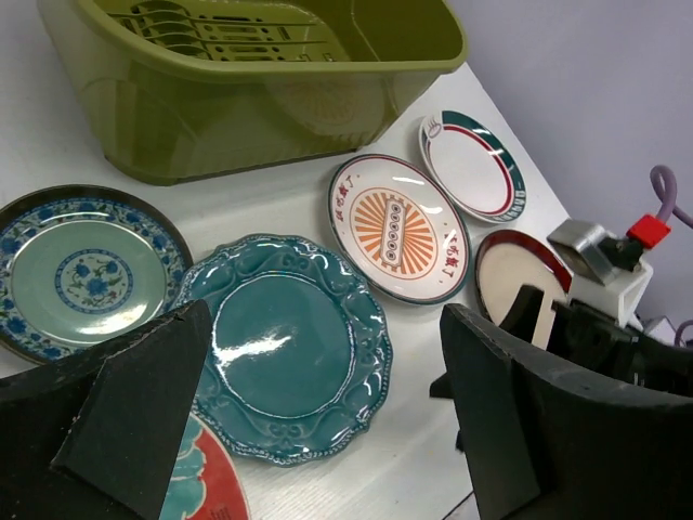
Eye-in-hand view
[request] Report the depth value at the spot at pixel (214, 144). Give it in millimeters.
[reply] 361 millimeters
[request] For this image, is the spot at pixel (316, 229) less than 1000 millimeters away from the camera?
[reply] Yes
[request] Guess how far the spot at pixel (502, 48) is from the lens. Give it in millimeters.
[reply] 801 millimeters
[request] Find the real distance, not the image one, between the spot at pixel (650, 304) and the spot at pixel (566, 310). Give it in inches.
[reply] 21.8 inches
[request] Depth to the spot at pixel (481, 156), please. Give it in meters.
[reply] 0.664 meters
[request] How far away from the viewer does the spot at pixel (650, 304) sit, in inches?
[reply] 28.5 inches
